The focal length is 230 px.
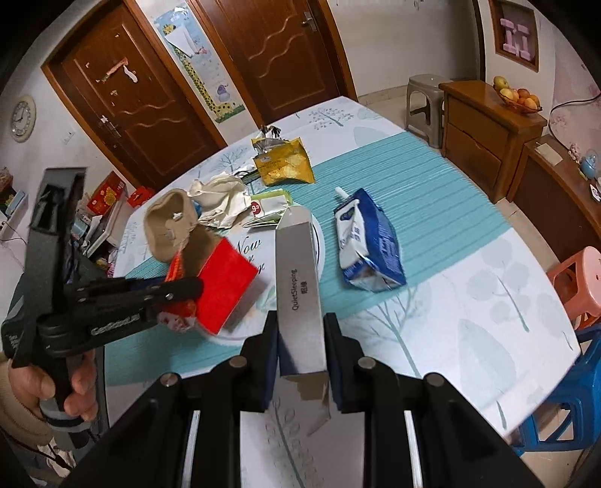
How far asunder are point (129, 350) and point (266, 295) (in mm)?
261

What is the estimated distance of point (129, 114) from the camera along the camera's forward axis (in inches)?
47.95

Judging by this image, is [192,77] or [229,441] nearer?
[229,441]

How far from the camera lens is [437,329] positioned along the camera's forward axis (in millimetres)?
166

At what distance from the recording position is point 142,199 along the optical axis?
5.180 ft

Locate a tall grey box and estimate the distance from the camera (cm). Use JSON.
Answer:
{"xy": [299, 278], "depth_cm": 13.3}

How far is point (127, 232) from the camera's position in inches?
18.12

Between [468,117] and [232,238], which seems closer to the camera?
[232,238]

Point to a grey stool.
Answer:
[425,101]

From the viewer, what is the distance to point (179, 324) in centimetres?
17.7

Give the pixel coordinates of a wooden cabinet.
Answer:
[485,124]

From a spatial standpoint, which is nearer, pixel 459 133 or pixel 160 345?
pixel 160 345

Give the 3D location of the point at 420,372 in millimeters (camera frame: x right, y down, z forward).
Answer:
(98, 94, 153)

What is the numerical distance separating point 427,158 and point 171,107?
1982mm

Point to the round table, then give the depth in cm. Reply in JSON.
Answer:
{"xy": [488, 300], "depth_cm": 15.6}

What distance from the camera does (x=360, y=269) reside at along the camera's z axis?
0.567 ft

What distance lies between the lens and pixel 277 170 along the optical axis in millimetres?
305

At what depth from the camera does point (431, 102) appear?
939 mm

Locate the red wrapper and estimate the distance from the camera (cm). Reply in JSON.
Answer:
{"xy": [225, 285], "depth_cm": 19.0}

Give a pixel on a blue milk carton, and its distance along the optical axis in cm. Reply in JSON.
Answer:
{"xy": [368, 240], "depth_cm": 18.2}

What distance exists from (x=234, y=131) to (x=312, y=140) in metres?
1.565

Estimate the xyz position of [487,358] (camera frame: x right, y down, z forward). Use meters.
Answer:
(0.159, 0.086, 0.133)

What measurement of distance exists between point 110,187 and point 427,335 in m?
2.095
